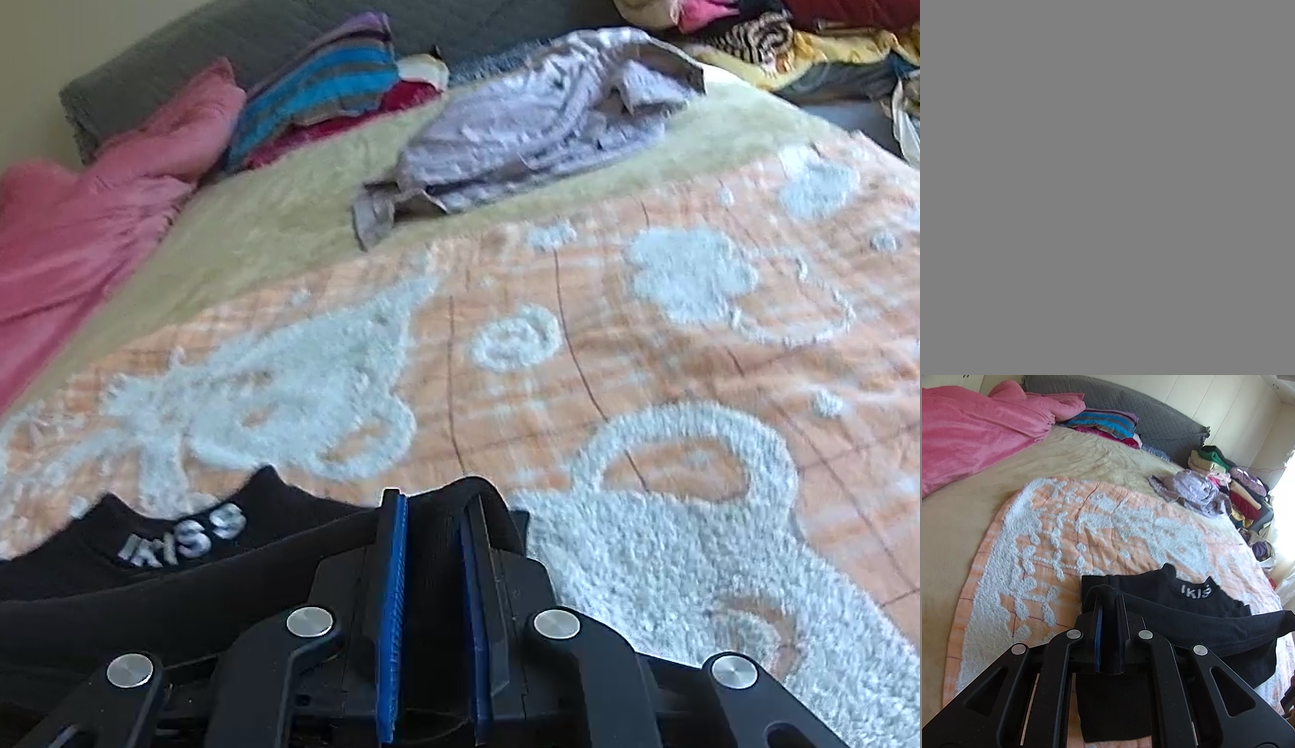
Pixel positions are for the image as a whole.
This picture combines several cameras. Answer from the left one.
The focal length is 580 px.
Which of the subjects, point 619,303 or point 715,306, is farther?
point 619,303

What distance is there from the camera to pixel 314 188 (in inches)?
40.21

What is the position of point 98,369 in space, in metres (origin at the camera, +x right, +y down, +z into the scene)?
(-0.376, -0.003, 0.521)

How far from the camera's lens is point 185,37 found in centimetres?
168.6

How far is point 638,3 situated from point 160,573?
178.7 centimetres

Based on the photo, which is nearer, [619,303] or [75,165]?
[619,303]

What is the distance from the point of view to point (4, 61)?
1.746 meters

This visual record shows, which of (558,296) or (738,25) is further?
(738,25)

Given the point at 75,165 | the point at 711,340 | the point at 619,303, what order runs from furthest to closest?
the point at 75,165, the point at 619,303, the point at 711,340

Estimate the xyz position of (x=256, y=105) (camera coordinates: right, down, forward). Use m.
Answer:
(-0.611, -0.820, 1.556)

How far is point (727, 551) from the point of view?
0.209m

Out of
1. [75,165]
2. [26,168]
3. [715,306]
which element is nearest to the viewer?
[715,306]

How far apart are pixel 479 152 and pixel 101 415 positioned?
0.524 meters

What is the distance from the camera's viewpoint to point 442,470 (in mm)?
308

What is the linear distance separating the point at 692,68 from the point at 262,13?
5.417 ft

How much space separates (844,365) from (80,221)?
1.273 metres

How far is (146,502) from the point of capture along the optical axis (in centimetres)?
35.8

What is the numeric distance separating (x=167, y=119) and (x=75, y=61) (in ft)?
2.806

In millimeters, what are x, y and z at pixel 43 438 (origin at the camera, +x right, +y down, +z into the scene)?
(-439, 71, 494)

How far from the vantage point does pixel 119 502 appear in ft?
1.098

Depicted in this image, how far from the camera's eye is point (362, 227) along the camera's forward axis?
70.4cm

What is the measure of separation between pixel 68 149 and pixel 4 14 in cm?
80.3

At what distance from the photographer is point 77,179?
1.199 metres
